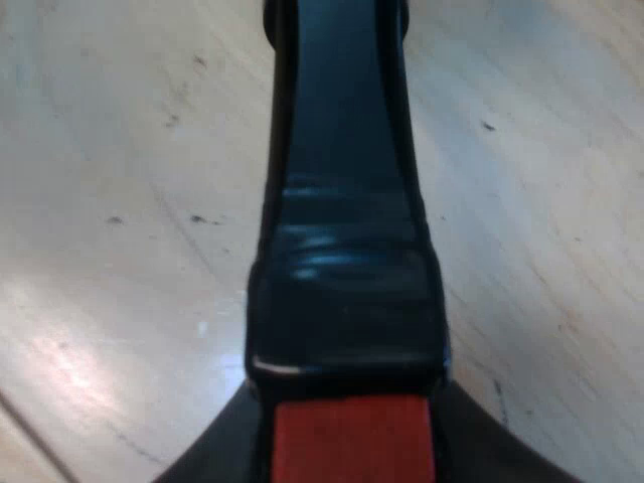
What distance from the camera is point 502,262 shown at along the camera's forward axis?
214 mm

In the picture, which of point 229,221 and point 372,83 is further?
point 229,221

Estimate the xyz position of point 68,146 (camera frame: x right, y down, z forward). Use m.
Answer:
(-0.092, -0.037, 0.218)

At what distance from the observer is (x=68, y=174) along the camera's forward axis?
21.5 cm

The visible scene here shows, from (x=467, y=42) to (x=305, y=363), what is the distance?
19.1cm

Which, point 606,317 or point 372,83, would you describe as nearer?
point 372,83

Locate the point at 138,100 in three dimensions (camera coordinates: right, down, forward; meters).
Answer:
(-0.069, -0.055, 0.223)

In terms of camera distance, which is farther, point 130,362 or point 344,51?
point 130,362

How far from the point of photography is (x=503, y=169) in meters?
0.22

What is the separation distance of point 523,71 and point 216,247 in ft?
0.43

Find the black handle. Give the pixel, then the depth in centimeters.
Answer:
(347,201), 8.6 centimeters

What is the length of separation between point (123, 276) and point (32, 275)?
0.03 m

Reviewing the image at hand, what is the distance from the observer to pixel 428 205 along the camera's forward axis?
218mm

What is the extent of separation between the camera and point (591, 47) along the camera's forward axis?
23.5 centimetres

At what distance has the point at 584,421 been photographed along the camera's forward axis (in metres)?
0.20

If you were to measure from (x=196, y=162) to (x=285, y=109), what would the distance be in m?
0.13

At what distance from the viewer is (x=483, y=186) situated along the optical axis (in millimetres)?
221

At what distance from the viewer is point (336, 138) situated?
91 millimetres
